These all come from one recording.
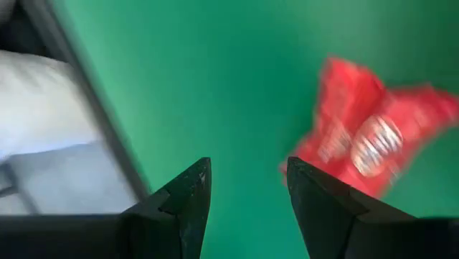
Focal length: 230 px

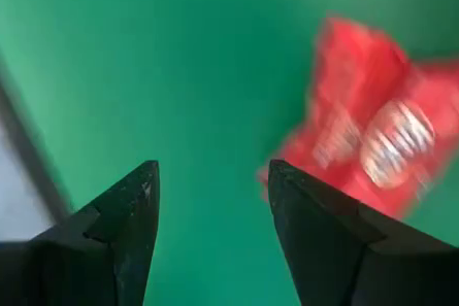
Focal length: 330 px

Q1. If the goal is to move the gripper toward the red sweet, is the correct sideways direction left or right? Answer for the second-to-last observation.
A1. right

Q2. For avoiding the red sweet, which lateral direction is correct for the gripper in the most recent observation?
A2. left

